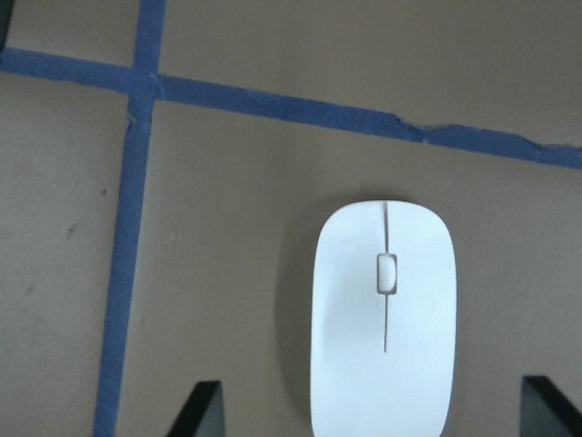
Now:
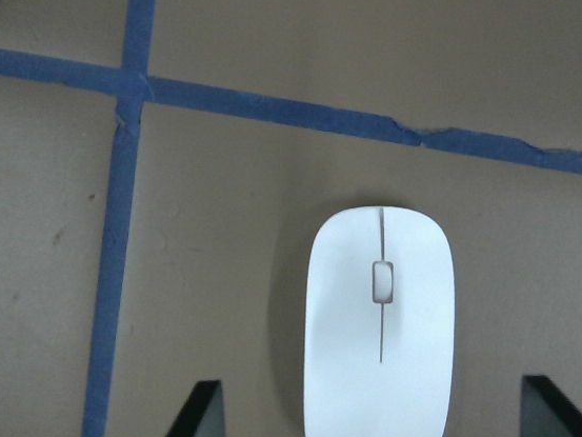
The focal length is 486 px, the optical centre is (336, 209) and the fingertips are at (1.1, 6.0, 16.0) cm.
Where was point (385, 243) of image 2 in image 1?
[389, 236]
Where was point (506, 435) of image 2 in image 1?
[506, 425]
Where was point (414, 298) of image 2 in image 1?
[417, 289]
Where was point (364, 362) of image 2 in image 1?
[369, 353]
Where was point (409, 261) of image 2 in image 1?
[413, 254]
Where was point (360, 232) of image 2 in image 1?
[364, 225]
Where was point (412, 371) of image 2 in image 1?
[414, 361]
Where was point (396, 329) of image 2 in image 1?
[399, 320]
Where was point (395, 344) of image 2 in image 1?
[398, 334]
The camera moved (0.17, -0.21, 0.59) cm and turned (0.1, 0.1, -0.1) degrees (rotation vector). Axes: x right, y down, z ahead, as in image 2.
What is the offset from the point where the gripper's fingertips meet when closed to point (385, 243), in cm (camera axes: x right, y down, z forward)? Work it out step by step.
Match in image 1: (389, 236)
Lens distortion: small
With the camera's turn undone = (389, 236) rotated by (-0.1, -0.1, 0.1) degrees = (388, 237)
Shift in y = 237 − 243 = -6 px, too small to triangulate
Depth by eye ≈ 18.7 cm
Right of the camera = (x − centre x) × depth ÷ focal length = (385 − 336) × 18.7 ÷ 486 = 1.9 cm
Down from the camera = (y − centre y) × depth ÷ focal length = (243 − 209) × 18.7 ÷ 486 = 1.3 cm
From the fingertips = (right, down, depth) − fingertips = (1.9, 1.3, 18.7) − (1.1, 6.0, 16.0) = (0.8, -4.7, 2.7) cm
Between the fingers? no
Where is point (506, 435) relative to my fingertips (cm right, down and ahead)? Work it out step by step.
Match in image 1: (506, 425)
Lens distortion: small
With the camera's turn undone = (506, 425) rotated by (-0.1, -0.1, 0.1) degrees = (505, 426)
Shift in y = 426 − 435 = -9 px, too small to triangulate
Depth by eye ≈ 21.9 cm
Right of the camera = (x − centre x) × depth ÷ focal length = (506 − 336) × 21.9 ÷ 486 = 7.7 cm
Down from the camera = (y − centre y) × depth ÷ focal length = (435 − 209) × 21.9 ÷ 486 = 10.2 cm
From the fingertips = (right, down, depth) − fingertips = (7.7, 10.2, 21.9) − (1.1, 6.0, 16.0) = (6.6, 4.2, 5.9) cm
Between the fingers? no
